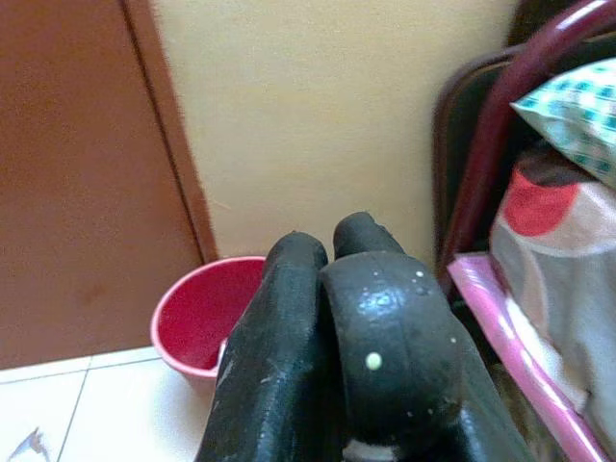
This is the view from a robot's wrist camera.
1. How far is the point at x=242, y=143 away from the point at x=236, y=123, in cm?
3.8 cm
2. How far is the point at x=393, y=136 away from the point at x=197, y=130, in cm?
33.5 cm
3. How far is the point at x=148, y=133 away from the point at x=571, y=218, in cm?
62.1 cm
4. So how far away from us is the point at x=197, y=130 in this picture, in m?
0.643 m
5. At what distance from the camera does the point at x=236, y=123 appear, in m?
0.642 m
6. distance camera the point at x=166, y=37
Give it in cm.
55.1 cm
